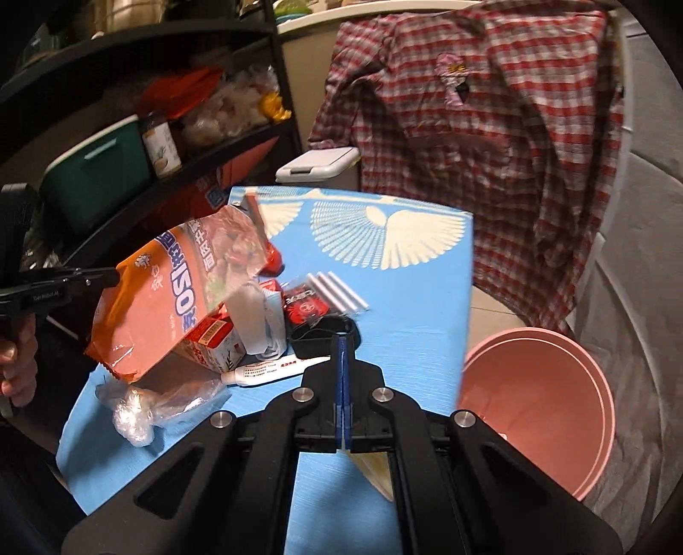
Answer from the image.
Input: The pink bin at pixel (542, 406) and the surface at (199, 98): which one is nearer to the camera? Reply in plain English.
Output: Looking at the pink bin at pixel (542, 406) and the surface at (199, 98), the camera sits closer to the pink bin at pixel (542, 406).
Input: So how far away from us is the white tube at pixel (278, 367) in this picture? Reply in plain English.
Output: Looking through the camera, the white tube at pixel (278, 367) is about 24.6cm away.
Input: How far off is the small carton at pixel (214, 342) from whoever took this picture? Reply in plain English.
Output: Looking through the camera, the small carton at pixel (214, 342) is about 23.0cm away.
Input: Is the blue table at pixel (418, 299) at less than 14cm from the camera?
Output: nope
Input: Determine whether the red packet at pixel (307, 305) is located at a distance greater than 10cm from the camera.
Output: yep
